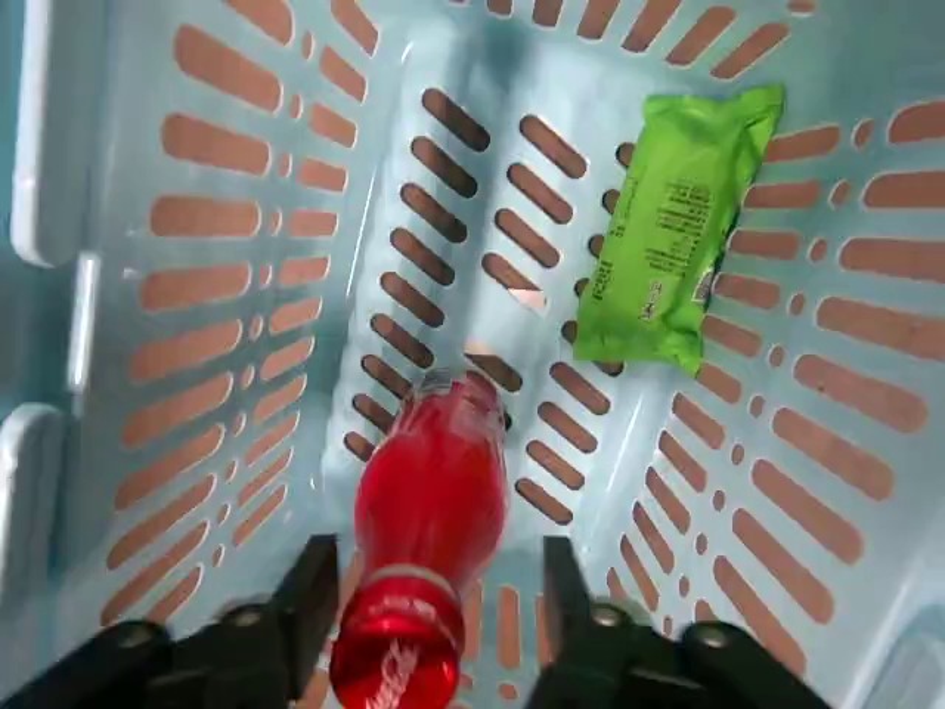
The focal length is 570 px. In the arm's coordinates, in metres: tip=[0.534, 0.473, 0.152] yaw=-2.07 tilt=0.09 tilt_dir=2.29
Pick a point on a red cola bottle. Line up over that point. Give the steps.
Red cola bottle: pixel (430, 517)
Going straight down, the gripper lands at: (443, 557)
Gap right in the image: about -0.003 m
Gap up in the image: about 0.012 m
Image right, in the arm's axes = (cos(yaw), sin(yaw)) = (cos(-2.07), sin(-2.07)) = (-0.479, -0.878)
Image up, in the arm's axes = (-sin(yaw), cos(yaw)) = (0.878, -0.479)
Move = gap right * image right + gap up * image up = -0.003 * (-0.479, -0.878) + 0.012 * (0.878, -0.479) = (0.012, -0.003) m
Target = tip + move = (0.534, 0.473) + (0.012, -0.003) = (0.546, 0.470) m
Length of the move = sqrt(0.012^2 + (-0.003)^2) = 0.012 m
Lined up to begin with (within 0.02 m)? 0.012 < 0.02, so yes
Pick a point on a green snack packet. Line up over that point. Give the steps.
Green snack packet: pixel (672, 228)
Going straight down, the gripper lands at: (443, 557)
Gap right in the image: about 0.086 m
Gap up in the image: about 0.089 m
Image right, in the arm's axes = (cos(yaw), sin(yaw)) = (cos(-2.07), sin(-2.07)) = (-0.479, -0.878)
Image up, in the arm's axes = (-sin(yaw), cos(yaw)) = (0.878, -0.479)
Move = gap right * image right + gap up * image up = 0.086 * (-0.479, -0.878) + 0.089 * (0.878, -0.479) = (0.037, -0.118) m
Target = tip + move = (0.534, 0.473) + (0.037, -0.118) = (0.571, 0.355) m
Length of the move = sqrt(0.037^2 + (-0.118)^2) = 0.124 m
Lined up to begin with (within 0.02 m)? 0.124 >= 0.02, so no
